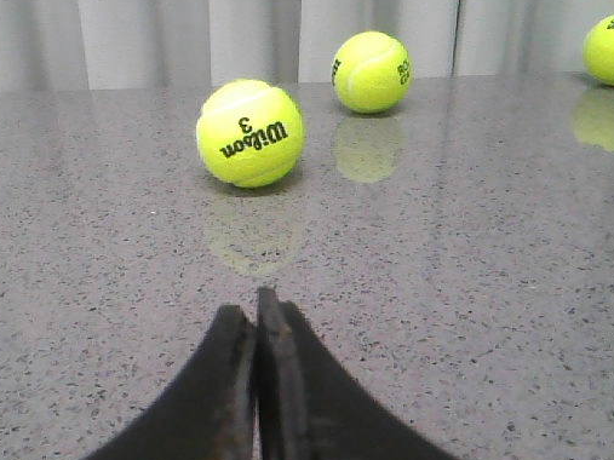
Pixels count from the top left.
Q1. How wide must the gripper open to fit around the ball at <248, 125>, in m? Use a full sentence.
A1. The real-world width of the ball at <248, 125> is close to 0.068 m.

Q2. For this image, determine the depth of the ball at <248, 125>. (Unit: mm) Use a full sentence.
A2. The depth of the ball at <248, 125> is 359 mm.

